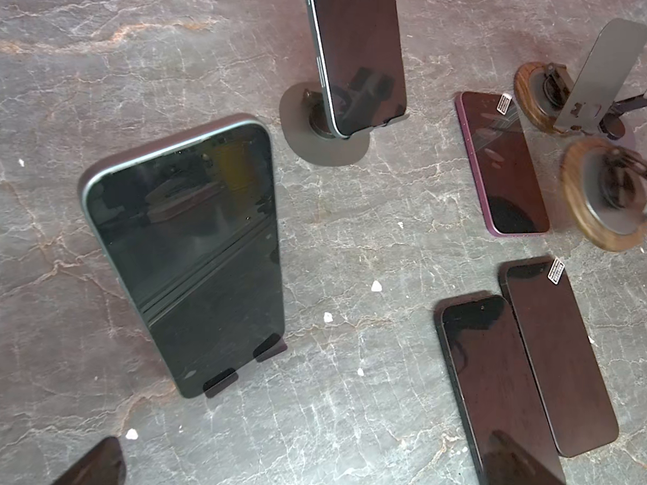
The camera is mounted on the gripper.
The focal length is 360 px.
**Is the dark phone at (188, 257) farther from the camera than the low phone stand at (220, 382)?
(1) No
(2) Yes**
1

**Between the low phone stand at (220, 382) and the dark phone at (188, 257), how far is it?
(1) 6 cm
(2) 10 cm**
2

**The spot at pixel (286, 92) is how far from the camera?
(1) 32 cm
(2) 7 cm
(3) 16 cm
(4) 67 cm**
1

